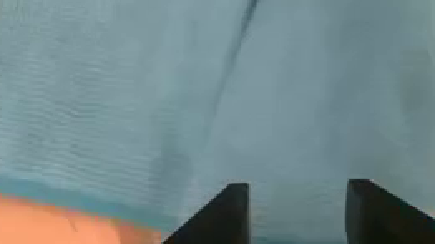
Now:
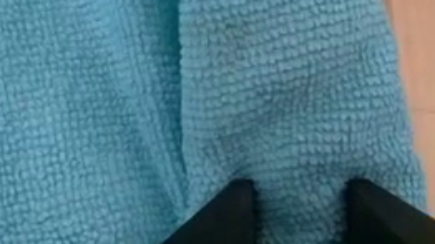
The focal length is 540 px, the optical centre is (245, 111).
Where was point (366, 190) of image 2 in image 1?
on the gripper
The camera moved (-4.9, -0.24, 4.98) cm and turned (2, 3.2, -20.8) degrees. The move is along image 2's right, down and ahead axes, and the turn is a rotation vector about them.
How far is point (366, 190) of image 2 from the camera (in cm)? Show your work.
In image 1: it moves with the camera, so can't triangulate
Estimated depth ≈ 9.9 cm
